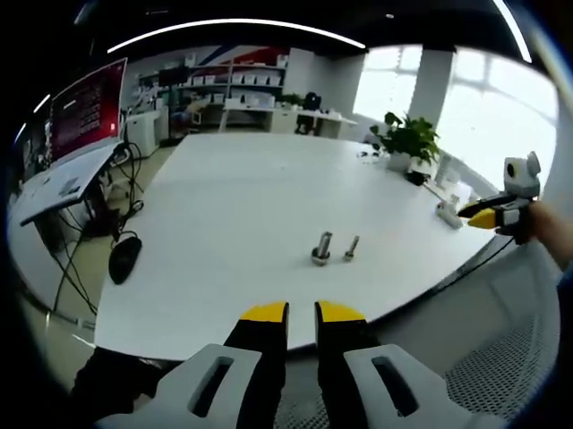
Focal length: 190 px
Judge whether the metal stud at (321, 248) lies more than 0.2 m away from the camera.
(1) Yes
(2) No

(1)

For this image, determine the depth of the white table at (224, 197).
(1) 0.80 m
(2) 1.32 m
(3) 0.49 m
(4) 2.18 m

(3)

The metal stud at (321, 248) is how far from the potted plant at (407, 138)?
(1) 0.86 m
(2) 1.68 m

(1)

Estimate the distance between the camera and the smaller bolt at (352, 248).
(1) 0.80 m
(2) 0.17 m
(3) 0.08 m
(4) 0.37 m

(4)

